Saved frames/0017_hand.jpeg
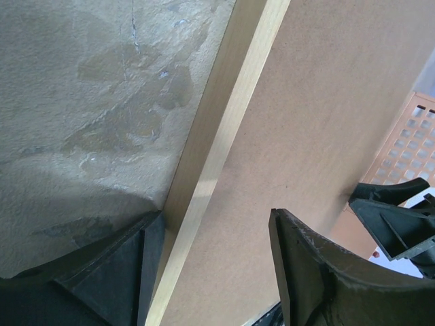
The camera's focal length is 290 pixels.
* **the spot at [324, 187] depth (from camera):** 33 cm
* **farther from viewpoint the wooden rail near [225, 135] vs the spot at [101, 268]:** the wooden rail near [225, 135]
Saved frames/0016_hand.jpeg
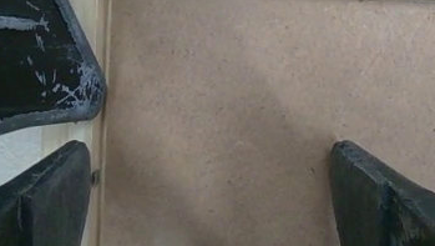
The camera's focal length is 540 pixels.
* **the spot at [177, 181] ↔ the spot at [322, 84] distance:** 5 cm
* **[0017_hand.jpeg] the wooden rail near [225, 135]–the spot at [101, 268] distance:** 8 cm
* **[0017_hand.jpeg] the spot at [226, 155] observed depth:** 15 cm
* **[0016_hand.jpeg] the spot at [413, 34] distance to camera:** 15 cm
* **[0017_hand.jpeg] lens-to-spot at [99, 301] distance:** 8 cm
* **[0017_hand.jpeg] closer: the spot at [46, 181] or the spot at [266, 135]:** the spot at [46, 181]
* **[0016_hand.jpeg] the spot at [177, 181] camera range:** 16 cm
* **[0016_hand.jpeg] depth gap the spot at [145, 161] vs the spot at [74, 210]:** 3 cm
